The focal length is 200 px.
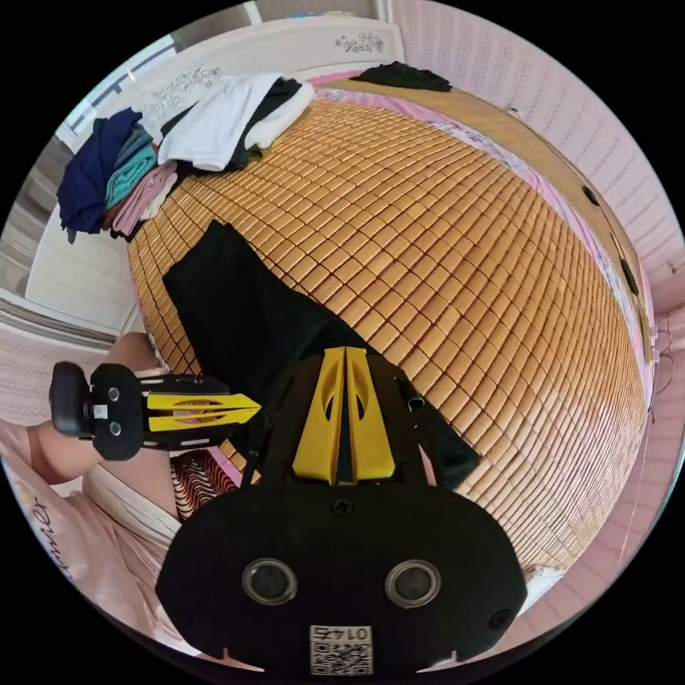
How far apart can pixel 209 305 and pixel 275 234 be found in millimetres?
134

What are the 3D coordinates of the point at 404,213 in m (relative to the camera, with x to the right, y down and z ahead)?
(0.088, -0.197, 0.246)

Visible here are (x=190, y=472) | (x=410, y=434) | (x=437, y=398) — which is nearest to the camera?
(x=410, y=434)

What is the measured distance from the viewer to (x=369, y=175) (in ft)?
0.850

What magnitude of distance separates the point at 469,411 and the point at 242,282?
1.066ft

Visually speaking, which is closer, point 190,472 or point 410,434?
point 410,434

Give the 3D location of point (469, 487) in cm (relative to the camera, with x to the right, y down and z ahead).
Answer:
(16.1, 17.7, 18.7)

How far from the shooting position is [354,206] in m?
0.251

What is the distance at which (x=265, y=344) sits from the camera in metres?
0.217

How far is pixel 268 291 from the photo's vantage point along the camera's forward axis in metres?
0.226

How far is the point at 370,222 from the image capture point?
244 mm

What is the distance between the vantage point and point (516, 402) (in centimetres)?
20.1

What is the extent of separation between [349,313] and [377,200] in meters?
0.189

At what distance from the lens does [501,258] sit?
0.772 ft

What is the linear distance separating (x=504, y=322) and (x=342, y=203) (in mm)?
289

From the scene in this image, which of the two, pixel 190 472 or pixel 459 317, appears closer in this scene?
pixel 459 317

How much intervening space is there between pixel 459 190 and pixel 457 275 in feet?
0.637

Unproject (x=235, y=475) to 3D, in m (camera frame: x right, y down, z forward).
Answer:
(-0.149, 0.174, 0.219)

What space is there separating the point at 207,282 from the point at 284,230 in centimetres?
13.2

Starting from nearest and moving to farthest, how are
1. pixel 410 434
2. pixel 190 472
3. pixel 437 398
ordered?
1. pixel 410 434
2. pixel 437 398
3. pixel 190 472

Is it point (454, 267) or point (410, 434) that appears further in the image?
point (454, 267)

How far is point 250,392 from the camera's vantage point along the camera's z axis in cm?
21.2

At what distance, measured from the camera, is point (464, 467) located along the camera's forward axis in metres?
0.192
